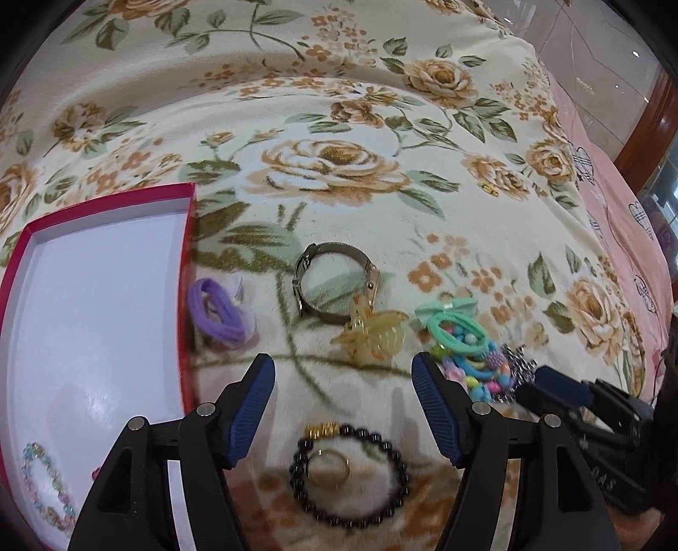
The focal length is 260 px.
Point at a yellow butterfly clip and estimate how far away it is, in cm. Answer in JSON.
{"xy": [373, 335], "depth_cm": 13.3}
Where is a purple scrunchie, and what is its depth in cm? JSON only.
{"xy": [232, 332], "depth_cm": 12.8}
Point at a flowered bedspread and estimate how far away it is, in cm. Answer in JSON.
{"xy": [401, 131], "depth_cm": 32.8}
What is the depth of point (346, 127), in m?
0.295
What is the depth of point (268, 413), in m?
0.126
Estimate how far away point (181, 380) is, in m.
0.102
